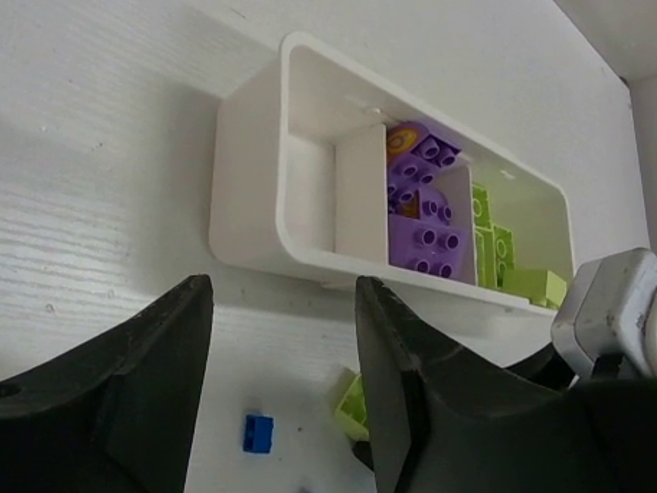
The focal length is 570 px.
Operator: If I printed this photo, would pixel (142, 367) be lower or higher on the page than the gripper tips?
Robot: lower
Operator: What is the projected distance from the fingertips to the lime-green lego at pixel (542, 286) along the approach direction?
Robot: 0.121 m
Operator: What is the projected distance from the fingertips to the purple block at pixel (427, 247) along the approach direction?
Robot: 0.093 m
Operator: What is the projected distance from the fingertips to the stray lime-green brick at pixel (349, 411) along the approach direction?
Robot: 0.027 m
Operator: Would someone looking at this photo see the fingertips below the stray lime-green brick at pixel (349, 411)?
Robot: no
